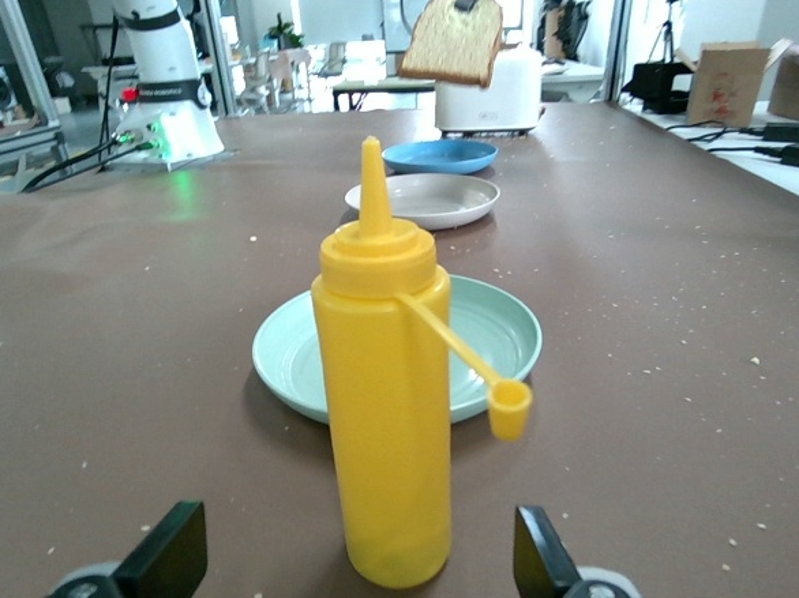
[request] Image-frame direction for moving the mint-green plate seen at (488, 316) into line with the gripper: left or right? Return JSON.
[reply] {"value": "left"}
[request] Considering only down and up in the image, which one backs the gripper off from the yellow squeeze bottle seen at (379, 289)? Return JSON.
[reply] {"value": "down"}
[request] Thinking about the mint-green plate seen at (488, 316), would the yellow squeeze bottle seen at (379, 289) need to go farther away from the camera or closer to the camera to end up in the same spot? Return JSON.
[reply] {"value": "farther"}
